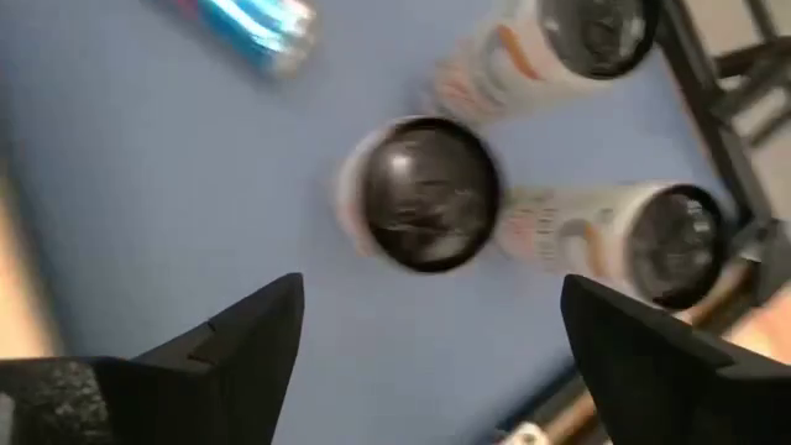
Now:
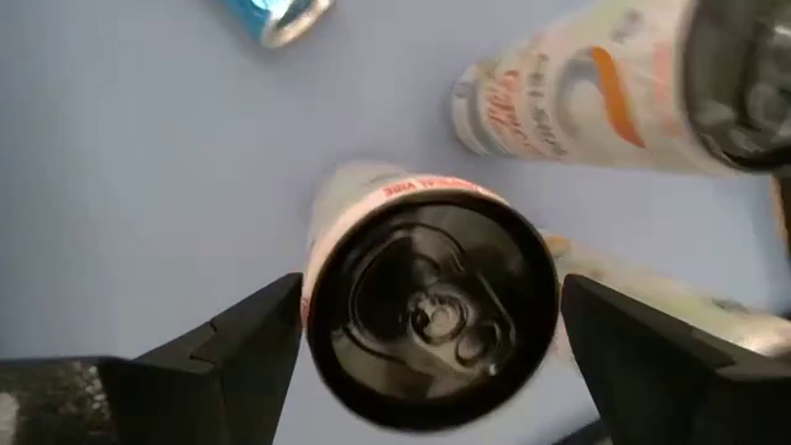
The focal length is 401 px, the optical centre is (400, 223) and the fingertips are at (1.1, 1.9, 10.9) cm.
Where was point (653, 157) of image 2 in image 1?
[549, 86]
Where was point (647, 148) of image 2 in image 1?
[543, 80]
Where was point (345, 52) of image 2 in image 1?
[332, 73]
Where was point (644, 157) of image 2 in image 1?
[545, 88]
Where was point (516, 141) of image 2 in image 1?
[471, 109]
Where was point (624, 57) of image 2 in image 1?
[514, 26]
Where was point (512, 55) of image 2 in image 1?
[455, 48]
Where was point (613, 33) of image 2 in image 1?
[506, 14]
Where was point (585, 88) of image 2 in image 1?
[499, 52]
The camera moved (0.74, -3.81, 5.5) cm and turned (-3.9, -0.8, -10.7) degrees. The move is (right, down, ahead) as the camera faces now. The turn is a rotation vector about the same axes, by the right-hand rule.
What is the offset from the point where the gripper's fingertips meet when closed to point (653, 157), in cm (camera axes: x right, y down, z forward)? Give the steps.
Same point in image 1: (549, 86)
Lens distortion: small
Corrected for the turn = (549, 86) rotated by (3.9, 0.8, 10.7) degrees = (585, 86)
Disparity in y = 86 - 157 = -71 px
Pixels from centre = 86 - 223 = -137 px
Depth = (focal length * move down - pixels from centre * move ahead) / disparity = (401 * (-3.81) - (-137) * 5.5) / (-71) = (-1527.81 - (-753.5)) / (-71) = -774.31 / (-71) = 10.9 cm
Right of the camera = (x - centre x) * depth / focal length = (653 - 400) * 10.9 / 401 = 6.9 cm
Down from the camera = (y - centre y) * depth / focal length = (157 - 223) * 10.9 / 401 = -1.8 cm
From the fingertips = (right, down, depth) - fingertips = (6.9, -1.8, 10.9) - (1.1, 1.9, 10.9) = (5.8, -3.7, 0.0) cm
Would closing now pinch that exact spot? no
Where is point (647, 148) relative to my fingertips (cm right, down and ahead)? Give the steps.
Same point in image 1: (543, 80)
Lens distortion: small
Corrected for the turn = (543, 80) rotated by (3.9, 0.8, 10.7) degrees = (580, 79)
Disparity in y = 79 - 148 = -69 px
Pixels from centre = 79 - 223 = -144 px
Depth = (focal length * move down - pixels from centre * move ahead) / disparity = (401 * (-3.81) - (-144) * 5.5) / (-69) = (-1527.81 - (-792)) / (-69) = -735.81 / (-69) = 10.7 cm
Right of the camera = (x - centre x) * depth / focal length = (647 - 400) * 10.7 / 401 = 6.6 cm
Down from the camera = (y - centre y) * depth / focal length = (148 - 223) * 10.7 / 401 = -2.0 cm
From the fingertips = (right, down, depth) - fingertips = (6.6, -2.0, 10.7) - (1.1, 1.9, 10.9) = (5.5, -3.9, -0.2) cm
Would closing now pinch that exact spot? no
